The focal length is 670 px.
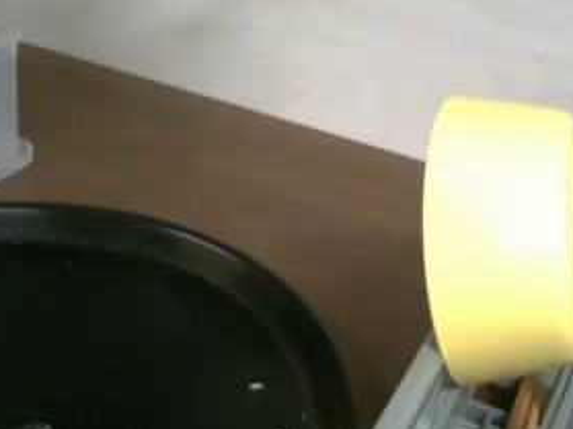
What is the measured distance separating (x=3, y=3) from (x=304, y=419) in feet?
2.361

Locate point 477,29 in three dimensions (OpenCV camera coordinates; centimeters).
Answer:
(17.2, -16.5, 57.9)

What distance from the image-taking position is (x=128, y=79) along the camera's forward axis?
77.8 cm

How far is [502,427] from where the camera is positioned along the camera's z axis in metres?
0.318

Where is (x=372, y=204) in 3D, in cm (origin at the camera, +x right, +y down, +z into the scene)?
(7.5, -0.9, 55.9)

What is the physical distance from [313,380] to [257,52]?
43.4 cm

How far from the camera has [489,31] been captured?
0.574m

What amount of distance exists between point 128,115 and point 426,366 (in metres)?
0.517

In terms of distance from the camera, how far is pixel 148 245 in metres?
0.453

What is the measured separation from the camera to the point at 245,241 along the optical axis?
1.607ft

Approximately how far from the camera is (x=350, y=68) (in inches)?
25.79

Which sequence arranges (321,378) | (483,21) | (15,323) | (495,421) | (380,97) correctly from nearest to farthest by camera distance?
(495,421)
(321,378)
(15,323)
(483,21)
(380,97)

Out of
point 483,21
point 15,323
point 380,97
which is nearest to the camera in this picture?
point 15,323

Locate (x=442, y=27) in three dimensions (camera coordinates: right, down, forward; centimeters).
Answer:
(14.3, -17.0, 59.3)

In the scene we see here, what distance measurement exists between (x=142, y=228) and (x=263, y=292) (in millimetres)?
101

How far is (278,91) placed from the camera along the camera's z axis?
0.707m

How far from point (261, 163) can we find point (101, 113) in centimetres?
17.8

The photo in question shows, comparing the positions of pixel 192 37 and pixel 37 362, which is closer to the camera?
pixel 37 362

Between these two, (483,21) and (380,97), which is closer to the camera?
(483,21)

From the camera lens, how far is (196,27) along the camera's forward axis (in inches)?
28.67

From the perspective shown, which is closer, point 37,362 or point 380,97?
point 37,362

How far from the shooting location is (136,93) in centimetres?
74.1

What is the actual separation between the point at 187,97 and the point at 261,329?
1.347 ft
